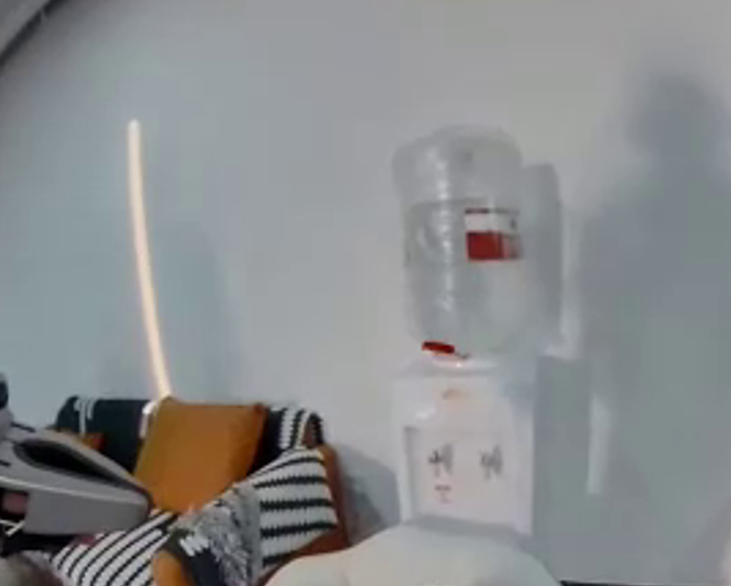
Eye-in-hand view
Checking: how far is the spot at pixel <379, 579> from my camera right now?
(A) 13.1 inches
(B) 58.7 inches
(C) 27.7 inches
(C)
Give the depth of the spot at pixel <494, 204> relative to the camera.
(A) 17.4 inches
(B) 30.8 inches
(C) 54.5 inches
(B)
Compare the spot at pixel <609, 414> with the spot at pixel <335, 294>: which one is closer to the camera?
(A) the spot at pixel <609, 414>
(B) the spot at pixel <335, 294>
(A)
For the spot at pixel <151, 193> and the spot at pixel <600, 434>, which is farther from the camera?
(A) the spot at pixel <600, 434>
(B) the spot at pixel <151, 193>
(B)
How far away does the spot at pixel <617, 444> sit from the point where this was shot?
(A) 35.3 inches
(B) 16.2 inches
(A)
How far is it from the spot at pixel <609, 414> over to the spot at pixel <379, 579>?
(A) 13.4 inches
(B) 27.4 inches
(B)
